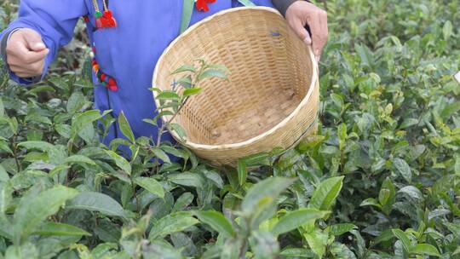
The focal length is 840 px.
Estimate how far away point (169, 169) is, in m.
1.479
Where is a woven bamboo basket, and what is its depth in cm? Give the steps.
Position in the image: (251, 85)
Endpoints: (232, 8), (256, 152)
Apparent size = sqrt((256 - 232)^2 + (152 - 8)^2) = 146 px
Physical size ≈ 31.1 cm
Distance = focal length * physical size / apparent size = 840 * 31.1 / 146 = 178.9 cm
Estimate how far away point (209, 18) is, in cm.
167.7
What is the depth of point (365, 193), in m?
1.716
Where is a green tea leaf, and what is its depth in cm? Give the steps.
Position in the image: (39, 210)
Endpoints: (14, 228), (67, 187)
Apparent size = sqrt((67 - 14)^2 + (228 - 187)^2) = 67 px
Physical size ≈ 9.0 cm
Distance = focal length * physical size / apparent size = 840 * 9.0 / 67 = 112.8 cm
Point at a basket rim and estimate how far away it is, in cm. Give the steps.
Position in the image: (255, 137)
Endpoints: (152, 81), (312, 93)
Apparent size = sqrt((312 - 152)^2 + (93 - 81)^2) = 160 px
Physical size ≈ 28.2 cm
Distance = focal length * physical size / apparent size = 840 * 28.2 / 160 = 148.1 cm
